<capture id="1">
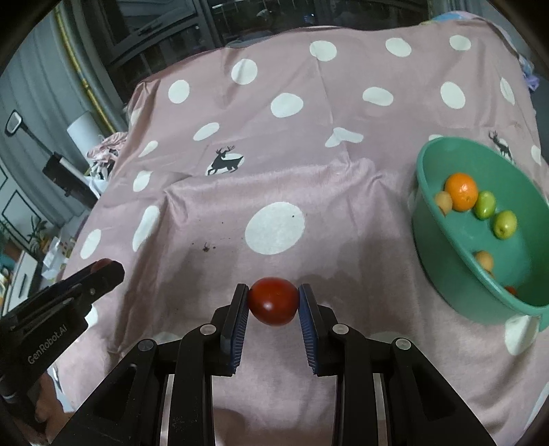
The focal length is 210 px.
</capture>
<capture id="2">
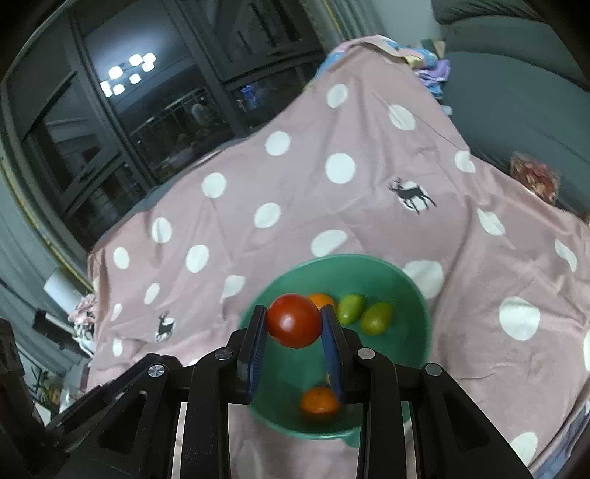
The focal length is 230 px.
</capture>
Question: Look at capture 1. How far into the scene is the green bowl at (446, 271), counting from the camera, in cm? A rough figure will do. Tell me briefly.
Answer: About 11 cm from the camera.

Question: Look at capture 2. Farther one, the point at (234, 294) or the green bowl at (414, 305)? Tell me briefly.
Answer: The point at (234, 294) sits farther back.

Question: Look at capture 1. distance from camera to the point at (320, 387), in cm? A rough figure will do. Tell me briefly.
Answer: The depth is 13 cm.

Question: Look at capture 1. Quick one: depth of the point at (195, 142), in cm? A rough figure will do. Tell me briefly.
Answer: It's about 42 cm away.

